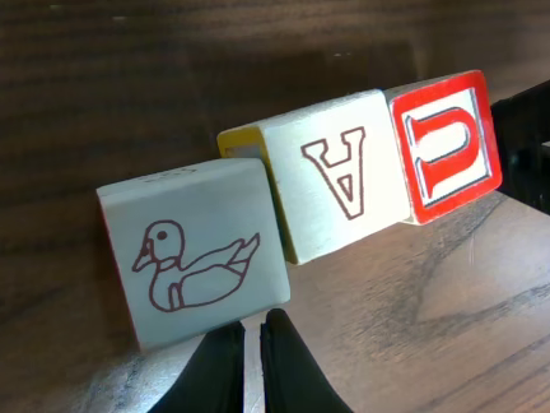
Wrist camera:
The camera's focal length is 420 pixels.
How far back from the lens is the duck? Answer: 7.4 cm.
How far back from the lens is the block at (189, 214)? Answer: 7.3 cm.
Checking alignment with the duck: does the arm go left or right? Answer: Left.
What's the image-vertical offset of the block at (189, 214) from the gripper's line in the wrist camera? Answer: 3.5 cm up.
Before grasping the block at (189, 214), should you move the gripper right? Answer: No.
